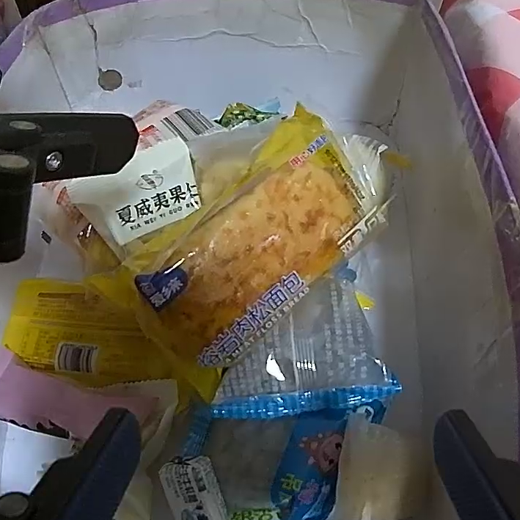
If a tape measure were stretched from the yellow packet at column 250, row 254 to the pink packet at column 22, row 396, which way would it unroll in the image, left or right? Left
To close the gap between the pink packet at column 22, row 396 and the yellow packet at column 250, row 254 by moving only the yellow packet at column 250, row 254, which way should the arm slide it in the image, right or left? Left
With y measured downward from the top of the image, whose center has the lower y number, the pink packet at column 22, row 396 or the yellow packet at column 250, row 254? The yellow packet
